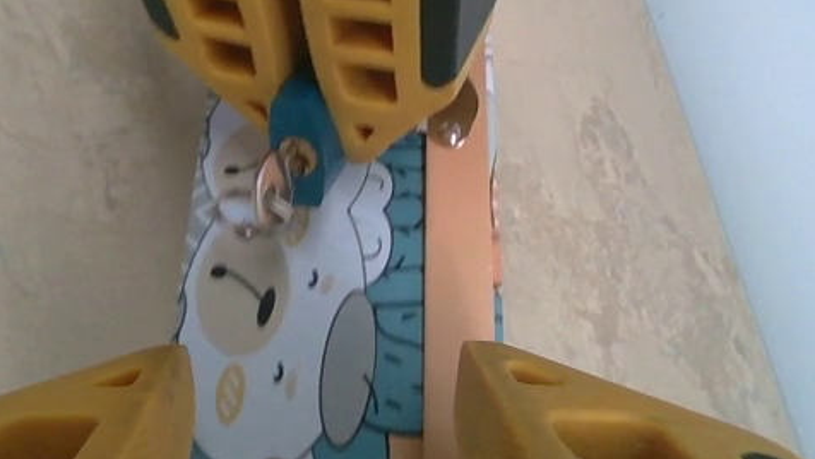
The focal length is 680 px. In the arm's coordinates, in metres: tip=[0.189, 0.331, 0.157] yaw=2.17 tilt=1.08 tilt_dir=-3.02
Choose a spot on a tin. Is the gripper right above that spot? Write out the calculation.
Tin: pixel (291, 339)
Spot straight below the gripper: (8, 407)
Error right in the picture ≈ 0.021 m
Error up in the picture ≈ 0.010 m
Picture right, in the arm's axes = (cos(yaw), sin(yaw)) = (cos(2.17), sin(2.17)) = (-0.564, 0.826)
Picture up, in the arm's axes = (-sin(yaw), cos(yaw)) = (-0.826, -0.564)
Move = error right · picture right + error up · picture up = 0.021 · (-0.564, 0.826) + 0.010 · (-0.826, -0.564) = (-0.020, 0.012) m
Target = tip + move = (0.189, 0.331) + (-0.020, 0.012) = (0.169, 0.343) m
Length of the move = √((-0.020)² + 0.012²) = 0.023 m
Lined up (within 0.02 m)? 0.023 ≥ 0.02, so no
